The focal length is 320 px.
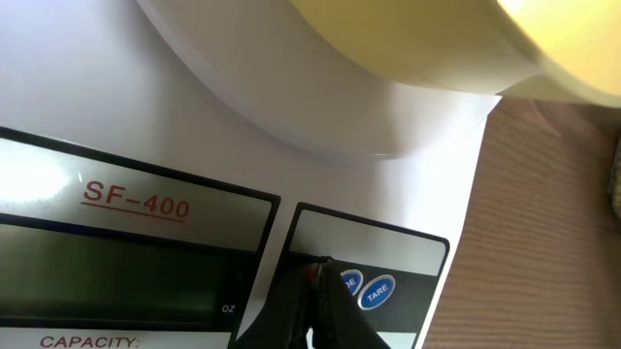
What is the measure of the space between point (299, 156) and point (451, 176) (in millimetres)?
63

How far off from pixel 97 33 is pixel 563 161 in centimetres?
24.2

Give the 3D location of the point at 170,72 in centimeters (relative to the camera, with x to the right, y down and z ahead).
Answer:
(-3.3, -2.4, 7.3)

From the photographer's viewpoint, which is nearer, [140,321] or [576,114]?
[140,321]

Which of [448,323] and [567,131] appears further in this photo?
[567,131]

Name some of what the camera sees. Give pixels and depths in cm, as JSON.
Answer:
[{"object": "scale", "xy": [126, 115], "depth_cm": 7.0}, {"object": "display", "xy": [126, 267], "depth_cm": 7.5}]

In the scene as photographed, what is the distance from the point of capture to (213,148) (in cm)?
7.9

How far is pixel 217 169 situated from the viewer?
0.264ft

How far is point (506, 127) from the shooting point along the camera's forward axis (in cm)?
16.8

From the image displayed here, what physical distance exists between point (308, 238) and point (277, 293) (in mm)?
23

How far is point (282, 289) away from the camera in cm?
7.6

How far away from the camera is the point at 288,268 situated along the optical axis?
93 millimetres

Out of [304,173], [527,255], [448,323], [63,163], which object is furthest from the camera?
[527,255]

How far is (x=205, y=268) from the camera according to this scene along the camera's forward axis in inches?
3.26

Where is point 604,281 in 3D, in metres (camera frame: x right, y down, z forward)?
(0.214, 0.079, 0.230)

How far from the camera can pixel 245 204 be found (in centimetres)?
8.5

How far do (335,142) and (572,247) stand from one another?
21.1 cm

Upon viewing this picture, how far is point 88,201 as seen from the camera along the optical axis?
0.070 metres
